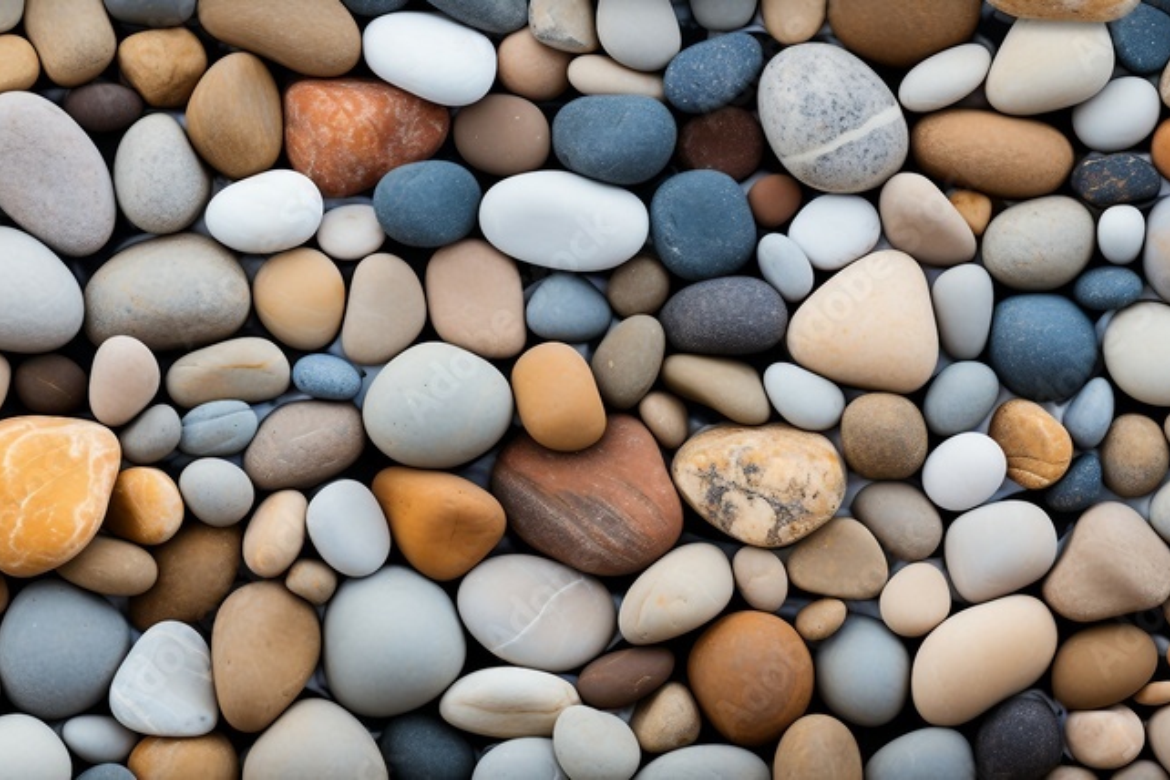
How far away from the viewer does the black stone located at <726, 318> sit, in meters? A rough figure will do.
0.47 m
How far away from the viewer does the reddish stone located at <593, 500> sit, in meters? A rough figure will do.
0.47 m
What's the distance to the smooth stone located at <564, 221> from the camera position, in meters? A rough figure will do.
0.47 m
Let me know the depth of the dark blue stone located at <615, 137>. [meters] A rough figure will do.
0.47 m
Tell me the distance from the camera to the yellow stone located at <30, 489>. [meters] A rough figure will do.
0.45 m
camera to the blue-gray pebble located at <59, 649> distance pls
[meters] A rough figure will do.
0.47 m
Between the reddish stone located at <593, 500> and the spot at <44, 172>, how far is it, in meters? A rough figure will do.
0.15 m
